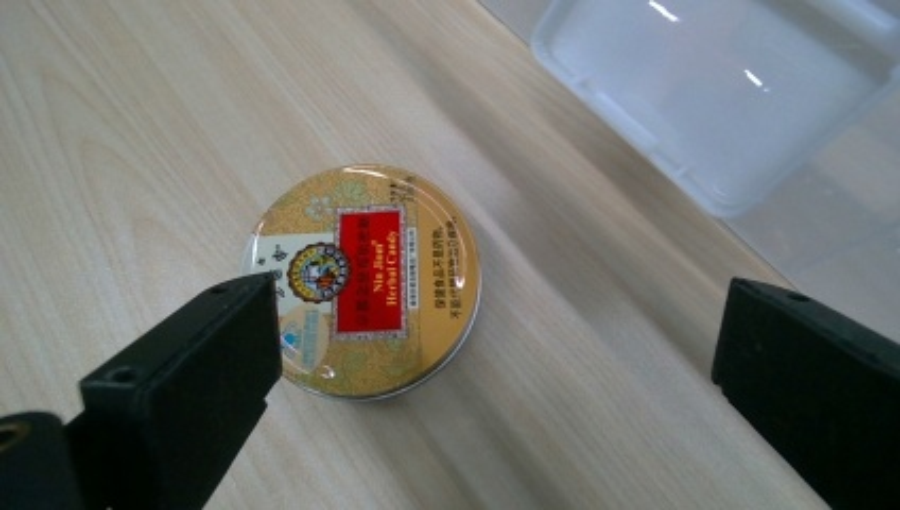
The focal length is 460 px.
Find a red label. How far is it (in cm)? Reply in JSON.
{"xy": [370, 302], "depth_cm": 13.0}
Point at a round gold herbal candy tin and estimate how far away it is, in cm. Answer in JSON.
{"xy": [364, 241], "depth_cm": 13.6}
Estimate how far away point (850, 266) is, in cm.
15.6
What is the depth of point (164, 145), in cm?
17.6
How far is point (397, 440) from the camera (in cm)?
14.0
